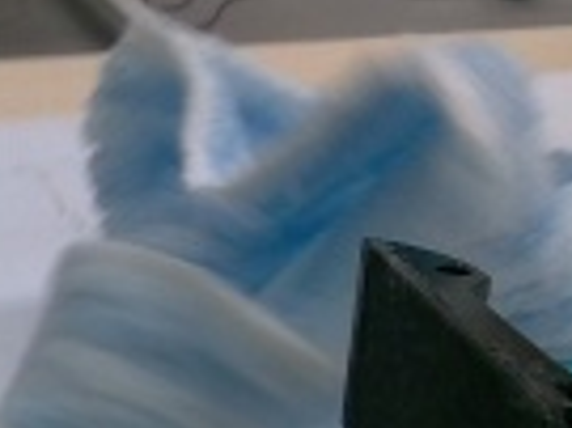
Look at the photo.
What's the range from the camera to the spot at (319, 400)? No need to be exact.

Approximately 18 cm.

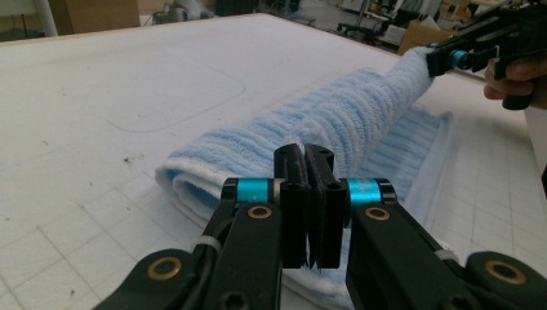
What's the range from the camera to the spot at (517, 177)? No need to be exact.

Approximately 25 cm.

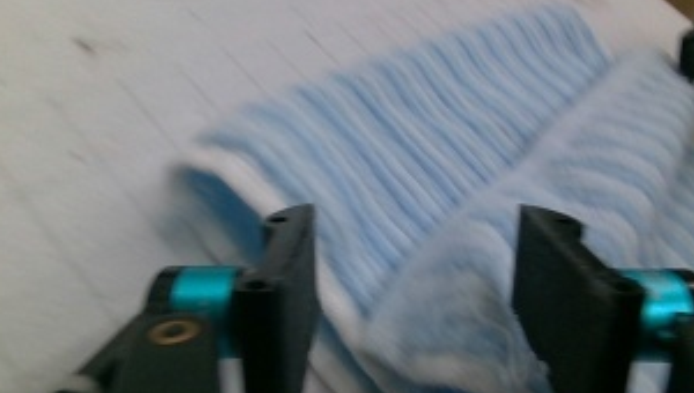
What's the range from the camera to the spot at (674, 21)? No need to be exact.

Approximately 43 cm.

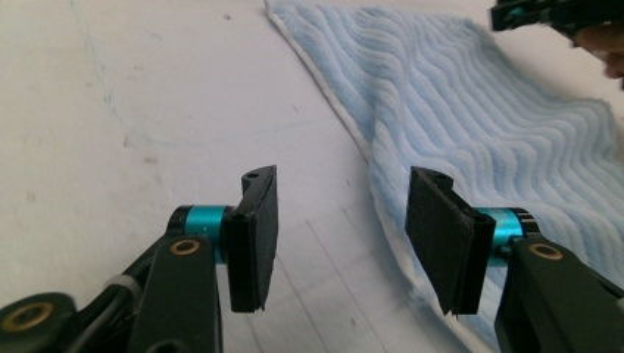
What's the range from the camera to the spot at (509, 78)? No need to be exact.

Approximately 29 cm.

